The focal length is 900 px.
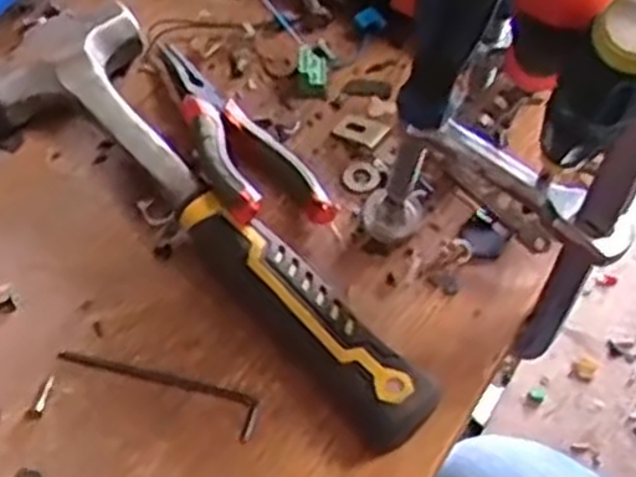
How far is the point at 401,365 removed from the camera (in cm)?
39.5

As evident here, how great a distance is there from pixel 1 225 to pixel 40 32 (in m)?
0.112

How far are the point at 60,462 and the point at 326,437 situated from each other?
0.389 ft

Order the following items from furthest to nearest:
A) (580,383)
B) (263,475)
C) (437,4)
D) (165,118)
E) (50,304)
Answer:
(580,383) → (165,118) → (50,304) → (263,475) → (437,4)

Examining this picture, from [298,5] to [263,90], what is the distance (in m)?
0.069

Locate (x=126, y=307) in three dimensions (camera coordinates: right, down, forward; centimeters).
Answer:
(-9.3, 3.4, 43.2)

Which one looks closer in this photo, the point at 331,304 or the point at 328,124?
the point at 331,304

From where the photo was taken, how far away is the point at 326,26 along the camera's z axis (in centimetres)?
53.9

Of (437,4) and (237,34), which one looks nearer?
(437,4)

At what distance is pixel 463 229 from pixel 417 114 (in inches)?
3.49

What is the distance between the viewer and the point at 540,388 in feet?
3.635

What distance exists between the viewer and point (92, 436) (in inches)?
15.71

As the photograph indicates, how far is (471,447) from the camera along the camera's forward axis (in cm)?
64.0

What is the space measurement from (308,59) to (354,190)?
0.084 m

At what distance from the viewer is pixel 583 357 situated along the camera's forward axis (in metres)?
1.131

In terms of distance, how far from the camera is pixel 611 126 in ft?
0.967

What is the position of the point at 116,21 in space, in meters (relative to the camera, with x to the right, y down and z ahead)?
(-0.112, -0.120, 0.498)

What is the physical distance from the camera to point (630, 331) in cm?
114.6

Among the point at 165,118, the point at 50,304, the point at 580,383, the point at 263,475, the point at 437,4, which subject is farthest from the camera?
the point at 580,383

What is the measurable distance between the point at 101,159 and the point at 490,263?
8.43 inches

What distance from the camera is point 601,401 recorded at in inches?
43.28

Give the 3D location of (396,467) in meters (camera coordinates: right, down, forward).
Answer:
(0.035, 0.101, 0.396)
